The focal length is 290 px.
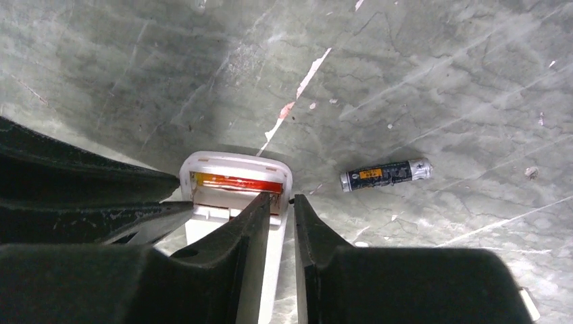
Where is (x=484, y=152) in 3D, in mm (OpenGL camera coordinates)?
(90, 4, -137)

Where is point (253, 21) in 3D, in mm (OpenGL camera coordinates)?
(-15, 53, -112)

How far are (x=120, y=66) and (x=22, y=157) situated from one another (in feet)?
0.205

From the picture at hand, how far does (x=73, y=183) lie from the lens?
9.2 centimetres

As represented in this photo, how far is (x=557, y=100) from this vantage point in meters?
0.120

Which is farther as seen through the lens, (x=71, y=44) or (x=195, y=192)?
(x=195, y=192)

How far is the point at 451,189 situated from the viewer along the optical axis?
15.0cm

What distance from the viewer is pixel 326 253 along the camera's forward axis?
7.3cm

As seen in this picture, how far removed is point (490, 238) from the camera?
0.169 metres

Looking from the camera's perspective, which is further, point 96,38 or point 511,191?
point 511,191

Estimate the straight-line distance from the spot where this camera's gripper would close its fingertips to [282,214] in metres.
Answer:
0.012

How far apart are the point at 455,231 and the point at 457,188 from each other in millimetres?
33

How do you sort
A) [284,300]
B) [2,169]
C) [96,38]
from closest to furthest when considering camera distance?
[2,169] < [96,38] < [284,300]

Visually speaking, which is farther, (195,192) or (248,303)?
(195,192)

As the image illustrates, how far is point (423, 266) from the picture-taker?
0.105ft

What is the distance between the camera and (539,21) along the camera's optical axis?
0.344 feet

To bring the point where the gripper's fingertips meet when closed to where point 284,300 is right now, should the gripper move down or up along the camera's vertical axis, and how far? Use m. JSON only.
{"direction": "down", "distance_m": 0.088}

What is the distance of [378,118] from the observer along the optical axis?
13.1 cm

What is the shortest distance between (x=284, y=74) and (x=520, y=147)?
114mm

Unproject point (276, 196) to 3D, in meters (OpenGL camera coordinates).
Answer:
(-0.008, -0.018, -0.150)

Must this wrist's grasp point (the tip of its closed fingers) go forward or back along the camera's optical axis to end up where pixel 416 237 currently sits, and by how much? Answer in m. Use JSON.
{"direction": "forward", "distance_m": 0.023}

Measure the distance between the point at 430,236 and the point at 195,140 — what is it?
0.142 meters

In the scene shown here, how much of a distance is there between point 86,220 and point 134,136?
0.239 feet

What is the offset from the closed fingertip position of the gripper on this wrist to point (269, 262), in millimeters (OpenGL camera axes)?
(-7, -41, -22)

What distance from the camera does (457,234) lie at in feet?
0.553

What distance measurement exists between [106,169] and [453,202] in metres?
0.161

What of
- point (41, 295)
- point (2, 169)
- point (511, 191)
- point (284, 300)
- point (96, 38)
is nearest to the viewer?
point (41, 295)
